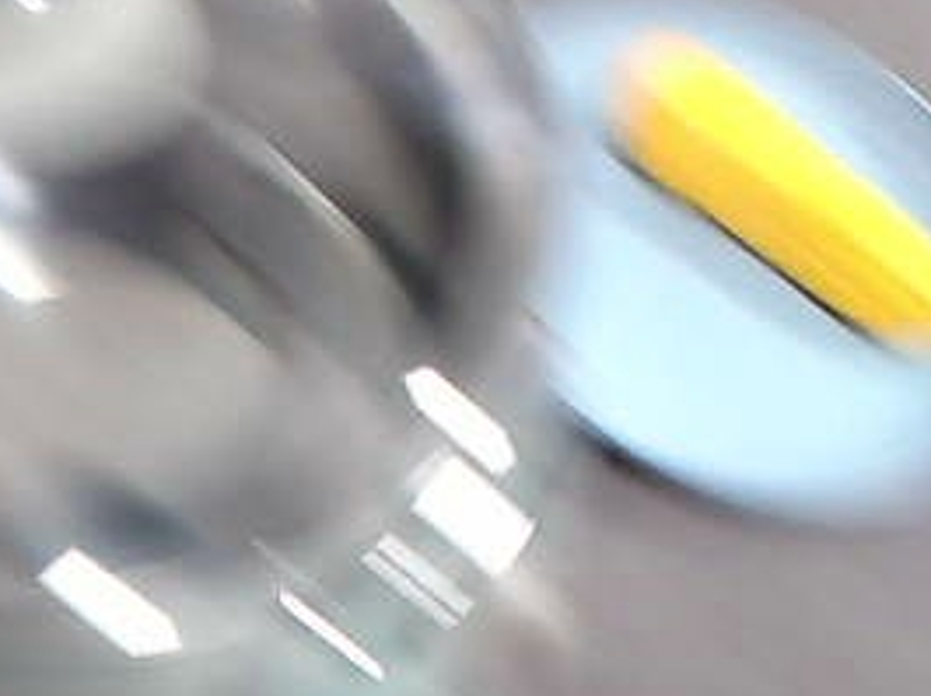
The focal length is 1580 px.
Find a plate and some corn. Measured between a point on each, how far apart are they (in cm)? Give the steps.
Plate: pixel (680, 375), depth: about 50.6 cm
Corn: pixel (803, 197), depth: about 51.2 cm
Offset across the image: about 7.0 cm
Depth offset = 51.2 - 50.6 = 0.6 cm
Straight-line distance = sqrt(offset across the image^2 + depth offset^2) = sqrt(7.0^2 + 0.6^2) = 7.0 cm
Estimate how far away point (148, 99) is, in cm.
30.7
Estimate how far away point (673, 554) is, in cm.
47.8
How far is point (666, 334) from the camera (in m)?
0.51
